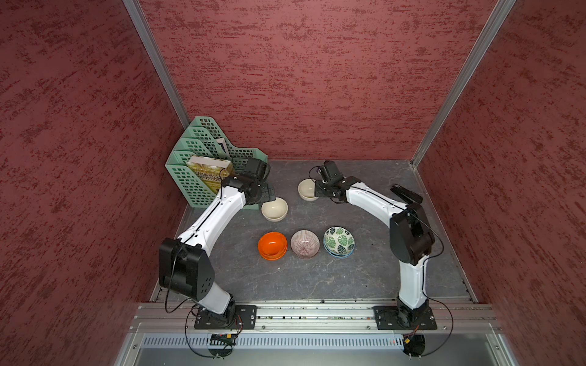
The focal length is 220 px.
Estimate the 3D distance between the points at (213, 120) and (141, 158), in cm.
36.8
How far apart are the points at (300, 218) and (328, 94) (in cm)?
56.6
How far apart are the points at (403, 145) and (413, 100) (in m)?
0.271
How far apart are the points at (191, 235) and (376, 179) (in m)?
0.945
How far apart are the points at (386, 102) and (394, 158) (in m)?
0.381
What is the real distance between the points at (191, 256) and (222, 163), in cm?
48.1
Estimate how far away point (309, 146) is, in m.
1.188
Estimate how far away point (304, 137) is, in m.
1.151
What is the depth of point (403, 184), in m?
1.141
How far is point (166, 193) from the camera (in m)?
0.928
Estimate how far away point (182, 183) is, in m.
0.906
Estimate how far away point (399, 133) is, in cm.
113.2
